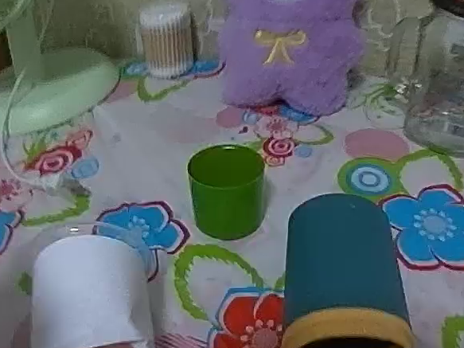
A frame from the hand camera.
need width of the green cup
Roughly is fine.
Answer: It's about 0.05 m across.
How long is the green cup in reality? Roughly is fine.
Answer: It's 0.07 m long.
Give me the depth of the green cup. Roughly is fine.
Answer: 0.32 m, roughly.
